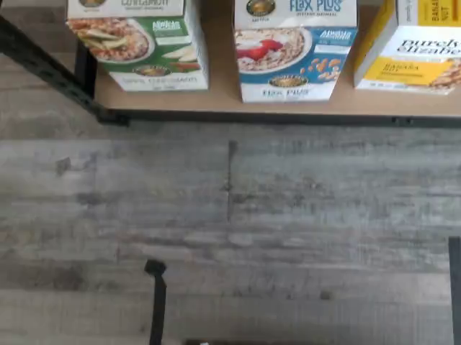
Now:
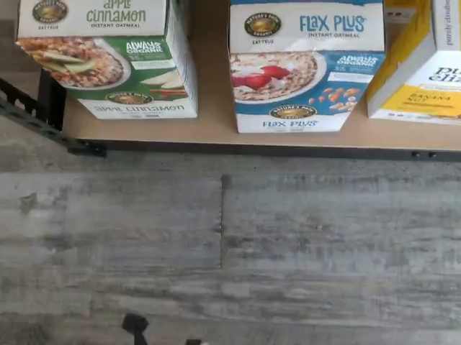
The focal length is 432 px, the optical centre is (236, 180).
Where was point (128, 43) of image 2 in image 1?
[154, 22]
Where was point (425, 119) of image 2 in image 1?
[402, 88]
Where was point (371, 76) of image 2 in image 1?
[348, 48]
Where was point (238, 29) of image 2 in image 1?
[241, 10]
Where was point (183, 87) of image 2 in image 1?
[196, 60]
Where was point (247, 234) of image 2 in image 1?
[251, 192]
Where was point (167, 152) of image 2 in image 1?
[181, 122]
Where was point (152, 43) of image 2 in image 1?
[173, 22]
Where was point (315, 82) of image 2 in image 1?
[304, 53]
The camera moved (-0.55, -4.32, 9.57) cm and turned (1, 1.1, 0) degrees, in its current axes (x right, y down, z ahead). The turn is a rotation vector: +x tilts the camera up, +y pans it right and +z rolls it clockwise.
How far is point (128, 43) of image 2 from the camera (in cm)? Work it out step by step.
Same point in image 1: (154, 22)
Lens distortion: small
Corrected for the turn = (154, 22) rotated by (-1, -1.1, 0) degrees = (146, 30)
Disparity in x = 146 - 128 = 18 px
Pixels from centre = 146 - 236 = -90 px
Depth = (focal length · move right - pixels from centre · move ahead) / disparity = (432 · (-0.55) - (-90) · 9.57) / 18 = (-237.6 - (-861.3)) / 18 = 623.7 / 18 = 34.7 cm
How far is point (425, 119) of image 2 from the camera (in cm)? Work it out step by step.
Same point in image 1: (402, 88)
Lens distortion: small
Corrected for the turn = (402, 88) rotated by (-1, -1.1, 0) degrees = (392, 96)
Disparity in x = 392 - 425 = -33 px
Pixels from centre = 392 - 236 = 156 px
Depth = (focal length · move right - pixels from centre · move ahead) / disparity = (432 · (-0.55) - 156 · 9.57) / (-33) = (-237.6 - 1492.92) / (-33) = -1730.52 / (-33) = 52.4 cm
